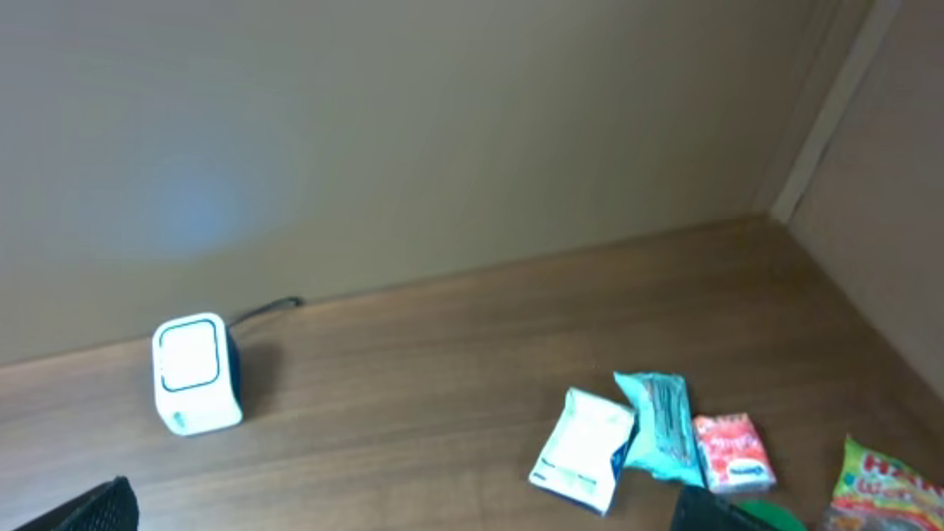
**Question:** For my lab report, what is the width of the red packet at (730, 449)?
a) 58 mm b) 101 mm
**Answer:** a)

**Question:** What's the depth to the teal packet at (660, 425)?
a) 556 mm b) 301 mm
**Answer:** a)

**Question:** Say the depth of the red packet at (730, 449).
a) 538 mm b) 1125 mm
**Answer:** a)

